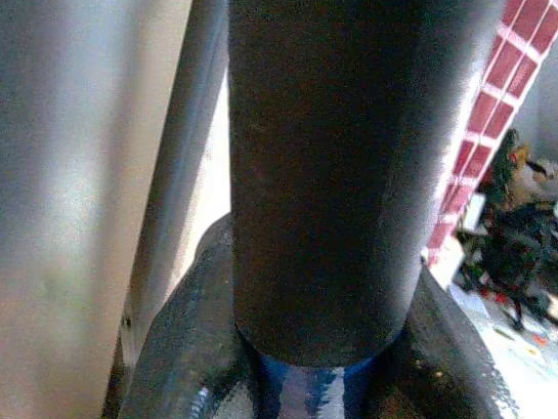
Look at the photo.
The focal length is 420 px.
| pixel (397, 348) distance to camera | 6.3 cm. |
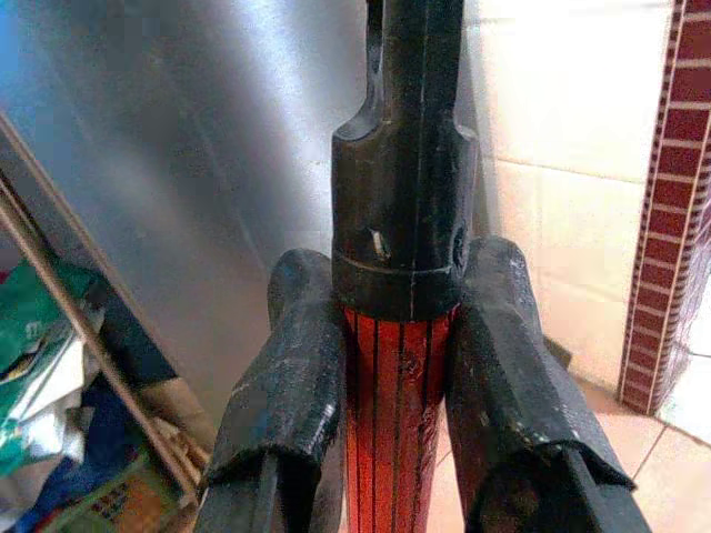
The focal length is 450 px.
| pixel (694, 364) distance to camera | 95.1 cm. |
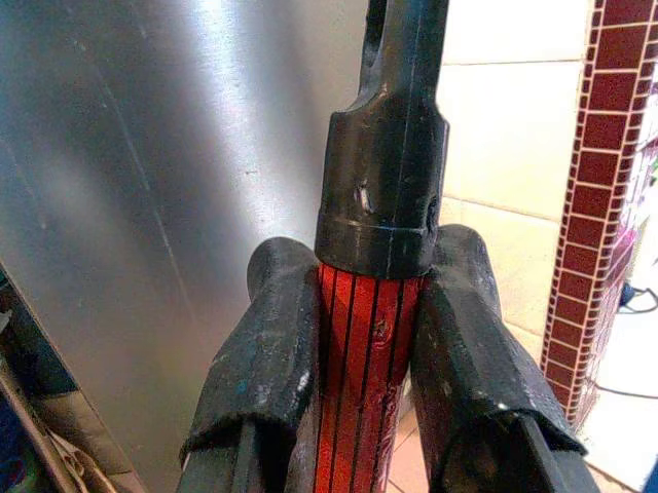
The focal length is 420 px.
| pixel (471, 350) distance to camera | 6.1 cm. |
